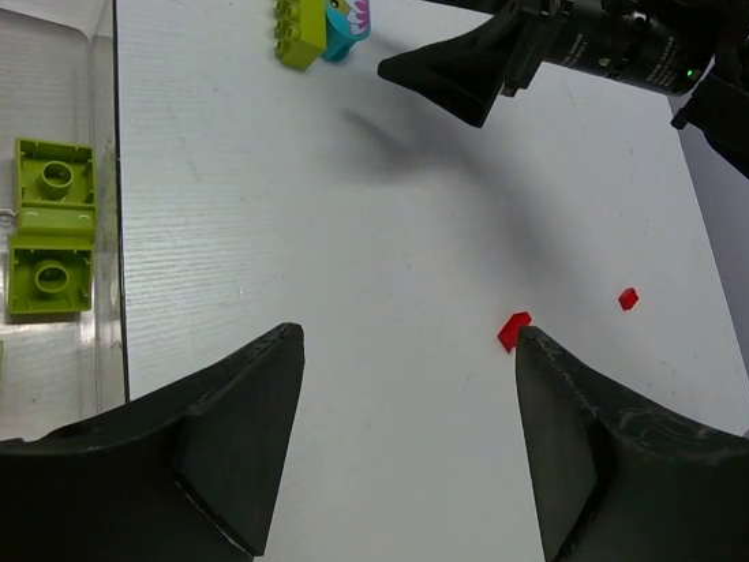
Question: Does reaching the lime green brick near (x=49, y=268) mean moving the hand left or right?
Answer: Left.

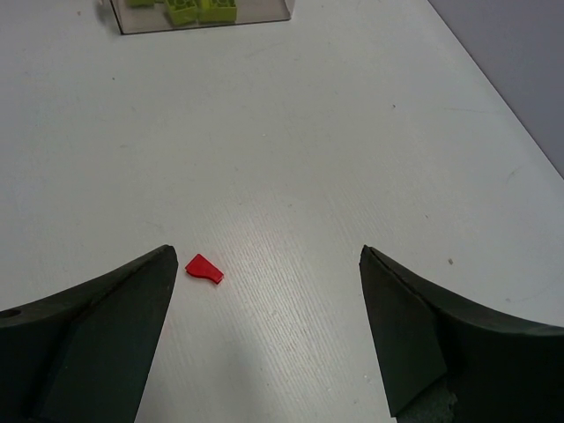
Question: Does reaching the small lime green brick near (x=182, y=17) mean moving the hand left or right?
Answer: Left.

